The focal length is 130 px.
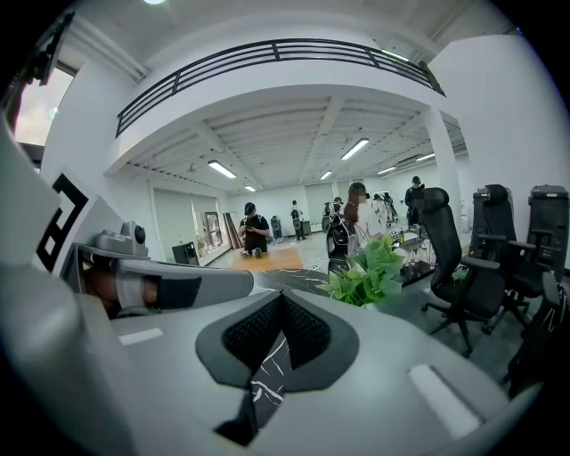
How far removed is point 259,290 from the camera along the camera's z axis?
66.1cm
